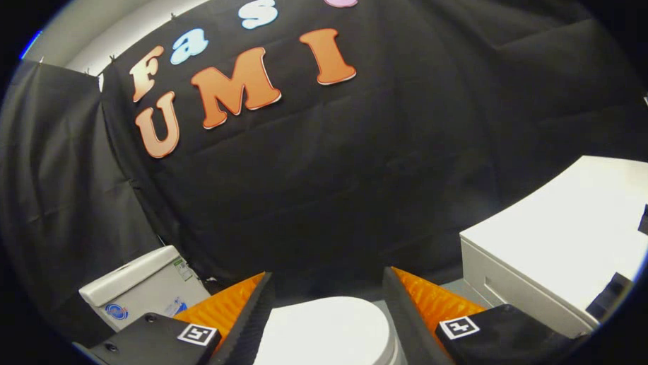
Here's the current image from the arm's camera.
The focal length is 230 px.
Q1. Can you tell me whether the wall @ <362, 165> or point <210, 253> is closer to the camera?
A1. The wall @ <362, 165>.

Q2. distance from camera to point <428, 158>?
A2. Roughly 939 mm.

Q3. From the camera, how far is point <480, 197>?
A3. Roughly 937 mm.

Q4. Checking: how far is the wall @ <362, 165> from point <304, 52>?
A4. Roughly 653 mm.

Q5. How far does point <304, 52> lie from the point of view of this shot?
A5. Roughly 897 mm.

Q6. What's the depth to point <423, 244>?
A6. Roughly 1011 mm.

